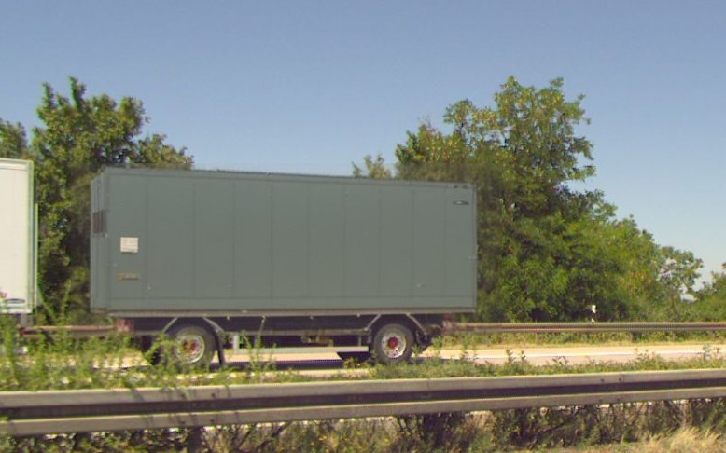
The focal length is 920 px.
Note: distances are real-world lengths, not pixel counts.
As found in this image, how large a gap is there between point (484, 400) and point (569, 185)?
31.8 metres

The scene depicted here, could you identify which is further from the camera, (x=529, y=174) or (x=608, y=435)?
(x=529, y=174)

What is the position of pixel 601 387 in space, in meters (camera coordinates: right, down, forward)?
(2.34, 1.51, 8.74)

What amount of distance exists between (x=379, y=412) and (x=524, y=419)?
1.64 metres

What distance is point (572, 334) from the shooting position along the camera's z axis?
110 ft

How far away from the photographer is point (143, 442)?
23.5 feet

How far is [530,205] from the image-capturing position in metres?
36.2

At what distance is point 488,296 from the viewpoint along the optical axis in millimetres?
21302

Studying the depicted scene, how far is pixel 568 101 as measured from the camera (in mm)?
35899

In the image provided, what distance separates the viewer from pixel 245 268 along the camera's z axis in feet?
63.1

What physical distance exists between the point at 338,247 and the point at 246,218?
205 cm

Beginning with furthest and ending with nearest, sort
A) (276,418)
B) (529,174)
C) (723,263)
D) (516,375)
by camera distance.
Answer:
(723,263) → (529,174) → (516,375) → (276,418)

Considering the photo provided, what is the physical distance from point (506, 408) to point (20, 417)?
13.9 ft

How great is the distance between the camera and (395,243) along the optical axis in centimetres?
2057

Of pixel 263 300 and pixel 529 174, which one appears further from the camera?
pixel 529 174

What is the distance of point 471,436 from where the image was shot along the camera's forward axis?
8.23 meters

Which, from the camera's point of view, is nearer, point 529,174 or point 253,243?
point 253,243

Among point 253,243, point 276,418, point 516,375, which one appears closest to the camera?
point 276,418

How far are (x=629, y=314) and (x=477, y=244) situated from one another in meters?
16.7

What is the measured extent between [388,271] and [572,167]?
17.1 metres

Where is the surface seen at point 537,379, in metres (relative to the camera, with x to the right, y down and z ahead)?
(1.63, 1.37, 8.36)

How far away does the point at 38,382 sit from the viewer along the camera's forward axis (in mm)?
6907

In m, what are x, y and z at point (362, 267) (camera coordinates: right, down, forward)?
(0.03, 0.86, 20.25)
